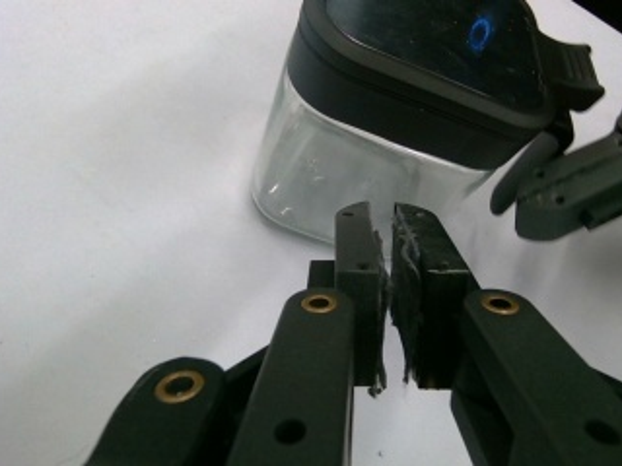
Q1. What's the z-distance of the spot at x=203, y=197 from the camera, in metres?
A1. About 0.168 metres from the camera.

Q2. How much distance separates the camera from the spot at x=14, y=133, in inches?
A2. 6.3 inches, roughly.

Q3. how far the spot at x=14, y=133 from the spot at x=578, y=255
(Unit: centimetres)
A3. My estimate is 25.9 centimetres.

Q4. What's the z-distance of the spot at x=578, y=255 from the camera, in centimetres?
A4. Somewhere near 21.3 centimetres.

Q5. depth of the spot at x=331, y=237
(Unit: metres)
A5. About 0.170 metres from the camera.

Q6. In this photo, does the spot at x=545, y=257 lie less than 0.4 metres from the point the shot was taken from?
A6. yes

